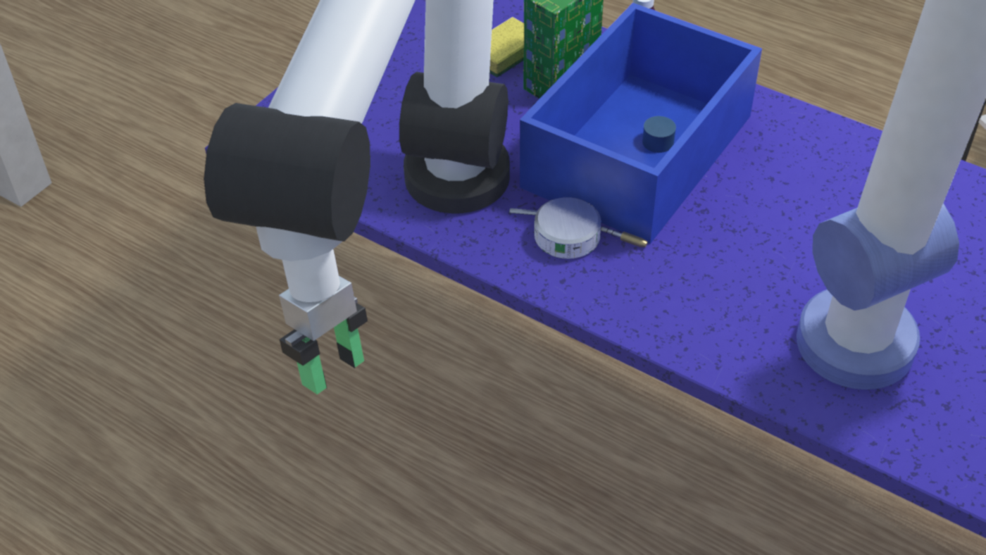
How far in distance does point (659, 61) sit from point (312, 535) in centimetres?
98.5

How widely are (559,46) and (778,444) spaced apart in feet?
2.971

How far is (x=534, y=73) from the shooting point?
1.825 m

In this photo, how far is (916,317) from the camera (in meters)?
1.558

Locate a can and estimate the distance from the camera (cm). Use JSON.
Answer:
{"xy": [567, 227], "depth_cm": 162.3}

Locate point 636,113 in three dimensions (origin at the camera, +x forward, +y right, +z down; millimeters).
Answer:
(1822, 205, -234)

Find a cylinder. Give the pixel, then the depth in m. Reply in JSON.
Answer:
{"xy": [658, 134], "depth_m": 1.748}

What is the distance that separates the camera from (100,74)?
3027 mm

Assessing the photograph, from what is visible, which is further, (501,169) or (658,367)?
(501,169)

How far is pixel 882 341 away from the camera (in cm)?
146.7

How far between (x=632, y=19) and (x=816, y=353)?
0.584 metres

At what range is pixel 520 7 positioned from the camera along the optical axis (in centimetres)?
200.5

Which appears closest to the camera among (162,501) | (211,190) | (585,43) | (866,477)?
(211,190)

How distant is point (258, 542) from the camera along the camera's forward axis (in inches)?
84.95

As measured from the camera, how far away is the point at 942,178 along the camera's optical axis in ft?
4.163

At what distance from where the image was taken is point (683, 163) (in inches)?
64.24

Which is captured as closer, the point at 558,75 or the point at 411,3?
the point at 411,3

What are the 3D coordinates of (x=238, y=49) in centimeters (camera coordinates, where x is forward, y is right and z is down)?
(308.3, -61.6, -55.2)

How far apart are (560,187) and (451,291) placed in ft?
2.922
